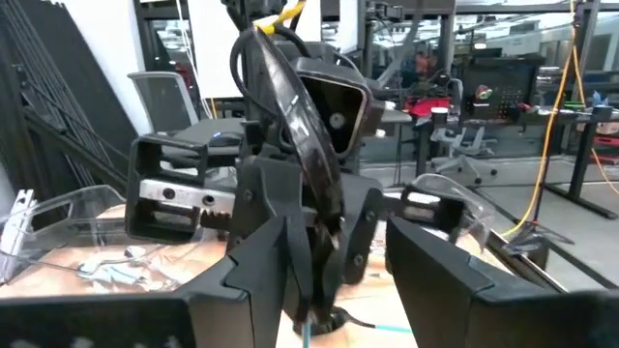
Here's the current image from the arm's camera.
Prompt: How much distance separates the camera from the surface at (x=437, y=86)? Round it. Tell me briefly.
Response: Seen from the camera, the surface at (x=437, y=86) lies at a depth of 260 cm.

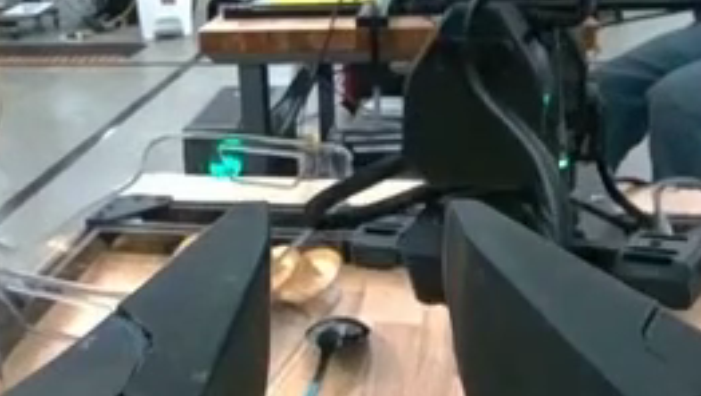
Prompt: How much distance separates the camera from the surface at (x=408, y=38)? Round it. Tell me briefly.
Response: Seen from the camera, the surface at (x=408, y=38) lies at a depth of 173 cm.

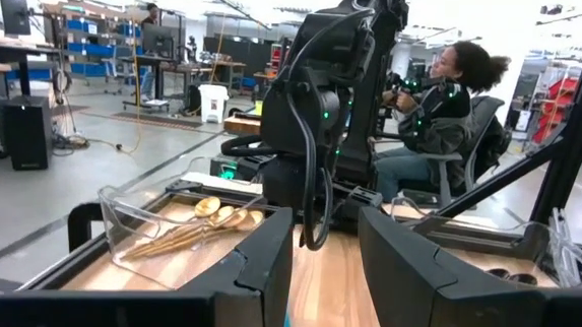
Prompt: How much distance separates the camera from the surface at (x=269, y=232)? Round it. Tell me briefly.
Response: Seen from the camera, the surface at (x=269, y=232) lies at a depth of 9 cm.

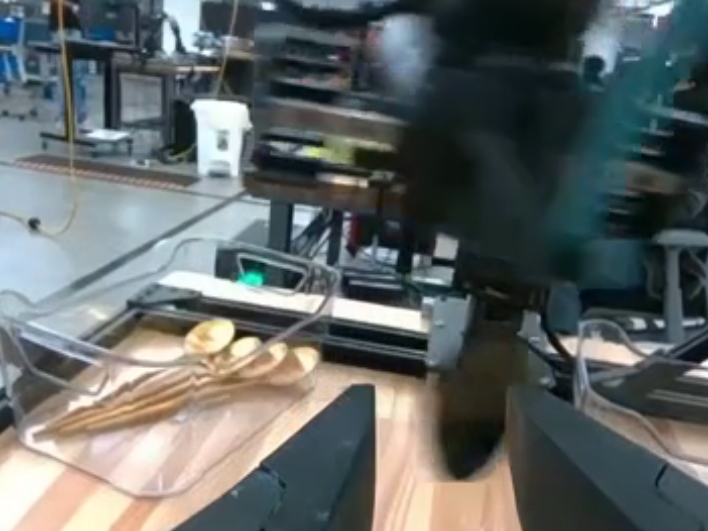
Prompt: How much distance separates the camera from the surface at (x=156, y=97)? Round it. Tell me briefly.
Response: Seen from the camera, the surface at (x=156, y=97) lies at a depth of 563 cm.

